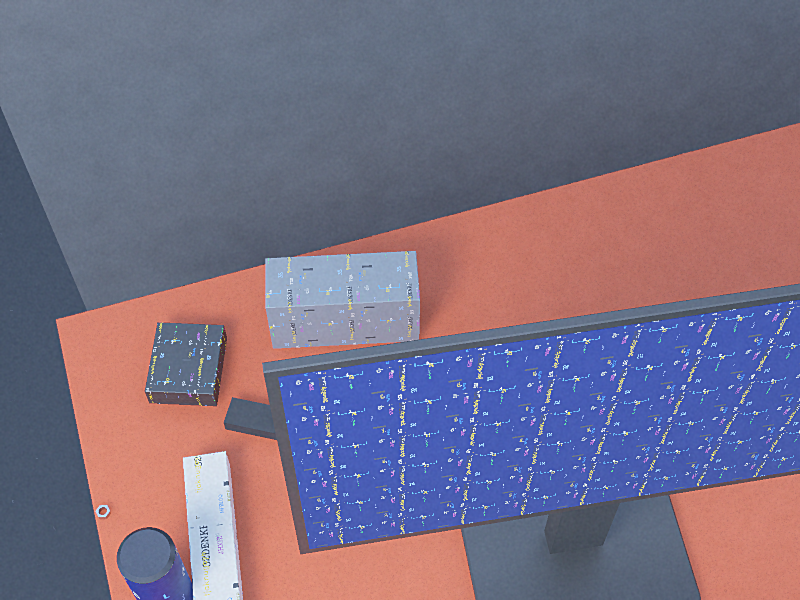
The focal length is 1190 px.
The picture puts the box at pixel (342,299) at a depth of 50 inches.
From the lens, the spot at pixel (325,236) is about 76 inches away.
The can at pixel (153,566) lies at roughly 42 inches from the camera.
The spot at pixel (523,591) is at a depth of 46 inches.
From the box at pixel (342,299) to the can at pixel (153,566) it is 14 inches.
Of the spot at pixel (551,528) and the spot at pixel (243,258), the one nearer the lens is the spot at pixel (551,528).
